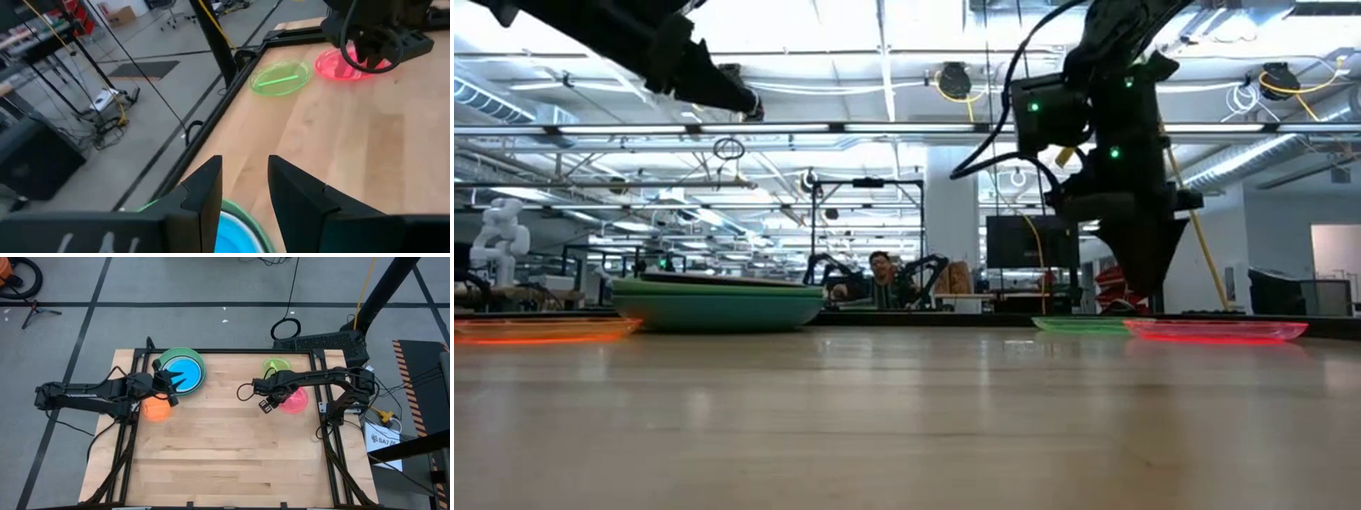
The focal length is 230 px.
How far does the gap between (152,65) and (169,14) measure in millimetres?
2521

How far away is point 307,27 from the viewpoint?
27.93 inches

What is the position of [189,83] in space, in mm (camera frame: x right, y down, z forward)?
(-450, -541, 2740)

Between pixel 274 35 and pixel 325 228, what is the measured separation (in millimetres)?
775

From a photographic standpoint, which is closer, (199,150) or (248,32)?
(199,150)

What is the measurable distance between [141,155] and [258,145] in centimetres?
182.7

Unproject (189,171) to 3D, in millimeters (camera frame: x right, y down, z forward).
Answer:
(-77, 85, 458)

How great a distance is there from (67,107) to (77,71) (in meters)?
0.971

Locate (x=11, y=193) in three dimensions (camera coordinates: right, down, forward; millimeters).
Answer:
(-2034, 611, 2131)

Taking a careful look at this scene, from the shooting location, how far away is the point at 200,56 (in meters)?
3.228

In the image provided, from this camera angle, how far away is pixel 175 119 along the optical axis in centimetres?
228.7

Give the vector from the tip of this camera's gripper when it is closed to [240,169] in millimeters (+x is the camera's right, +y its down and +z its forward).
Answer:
(14, 56, 309)

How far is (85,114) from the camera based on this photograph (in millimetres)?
2711

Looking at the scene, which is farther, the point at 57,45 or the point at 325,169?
the point at 57,45

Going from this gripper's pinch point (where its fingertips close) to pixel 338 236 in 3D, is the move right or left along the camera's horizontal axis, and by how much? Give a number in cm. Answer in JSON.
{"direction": "right", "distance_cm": 1.7}

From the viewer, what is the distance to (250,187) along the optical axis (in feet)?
1.260

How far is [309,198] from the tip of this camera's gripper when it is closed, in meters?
0.044

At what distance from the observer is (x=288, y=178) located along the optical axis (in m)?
0.084

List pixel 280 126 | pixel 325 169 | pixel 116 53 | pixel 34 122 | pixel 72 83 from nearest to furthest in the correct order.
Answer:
pixel 325 169 → pixel 280 126 → pixel 34 122 → pixel 72 83 → pixel 116 53

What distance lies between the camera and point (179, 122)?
2216mm

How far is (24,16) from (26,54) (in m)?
0.351

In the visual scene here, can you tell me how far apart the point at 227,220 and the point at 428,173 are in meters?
0.281

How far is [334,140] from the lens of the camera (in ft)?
1.299

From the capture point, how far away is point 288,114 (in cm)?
48.0

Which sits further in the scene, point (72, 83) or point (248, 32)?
point (72, 83)

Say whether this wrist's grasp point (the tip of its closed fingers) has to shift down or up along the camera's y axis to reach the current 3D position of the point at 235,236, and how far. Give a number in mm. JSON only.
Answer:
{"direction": "down", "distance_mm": 118}

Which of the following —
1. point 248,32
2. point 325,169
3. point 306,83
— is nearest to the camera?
point 325,169
